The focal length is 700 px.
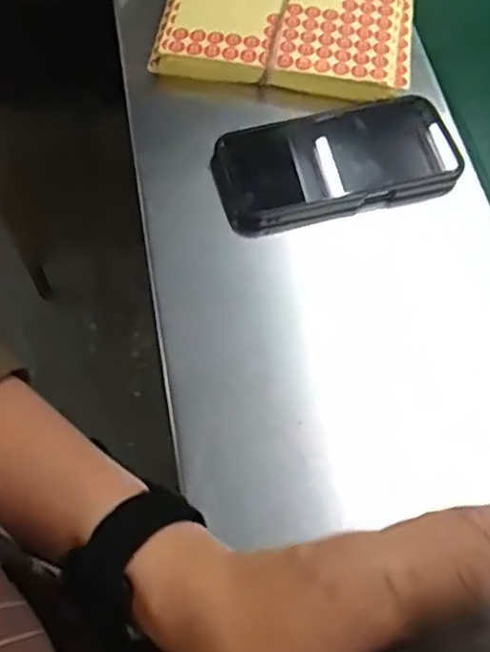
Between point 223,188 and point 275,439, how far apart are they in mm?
187

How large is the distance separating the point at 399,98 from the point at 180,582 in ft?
1.33

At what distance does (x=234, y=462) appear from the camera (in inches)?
16.42

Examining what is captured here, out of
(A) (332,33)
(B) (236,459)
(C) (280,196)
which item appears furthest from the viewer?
(A) (332,33)

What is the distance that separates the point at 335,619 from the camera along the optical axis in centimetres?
24.1

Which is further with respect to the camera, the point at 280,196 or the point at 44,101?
the point at 44,101

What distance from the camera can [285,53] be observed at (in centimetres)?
53.0

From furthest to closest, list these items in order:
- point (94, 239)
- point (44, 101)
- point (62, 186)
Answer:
1. point (94, 239)
2. point (62, 186)
3. point (44, 101)

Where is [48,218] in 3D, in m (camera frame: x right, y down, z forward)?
(-0.298, -0.164, 1.028)

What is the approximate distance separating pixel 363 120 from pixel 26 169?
57.1 centimetres

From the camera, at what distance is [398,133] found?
1.727ft

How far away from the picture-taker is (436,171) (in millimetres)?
522

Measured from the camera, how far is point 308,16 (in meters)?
0.55

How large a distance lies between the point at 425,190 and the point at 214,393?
0.722 ft

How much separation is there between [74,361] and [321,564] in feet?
3.36

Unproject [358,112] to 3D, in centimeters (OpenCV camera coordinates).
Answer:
(8.5, -16.2, 53.1)

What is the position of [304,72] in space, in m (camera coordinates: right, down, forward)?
(0.045, -0.194, 0.530)

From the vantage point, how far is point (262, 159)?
0.50m

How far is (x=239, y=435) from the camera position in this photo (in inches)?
16.71

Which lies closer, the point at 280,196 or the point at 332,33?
the point at 280,196

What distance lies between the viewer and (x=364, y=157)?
1.681 feet

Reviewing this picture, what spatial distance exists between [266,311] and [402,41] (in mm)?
258

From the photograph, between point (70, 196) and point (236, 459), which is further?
point (70, 196)
